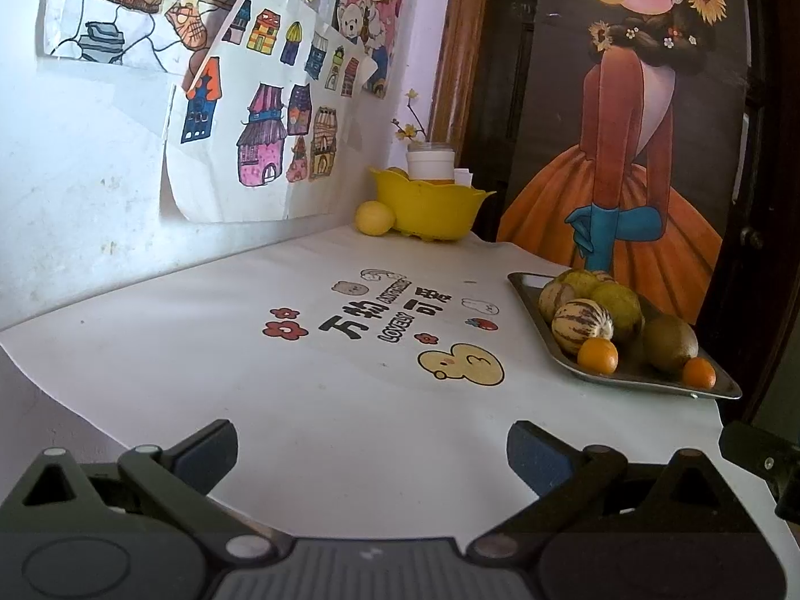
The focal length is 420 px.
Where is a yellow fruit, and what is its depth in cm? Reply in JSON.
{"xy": [376, 218], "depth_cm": 63.8}
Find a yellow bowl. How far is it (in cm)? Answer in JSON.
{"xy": [426, 210], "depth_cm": 64.5}
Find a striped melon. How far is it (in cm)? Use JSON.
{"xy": [582, 320], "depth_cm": 31.0}
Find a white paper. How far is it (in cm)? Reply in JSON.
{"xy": [354, 444], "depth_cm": 19.0}
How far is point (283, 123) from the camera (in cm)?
42.8
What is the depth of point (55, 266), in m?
0.229
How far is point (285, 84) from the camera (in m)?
0.405
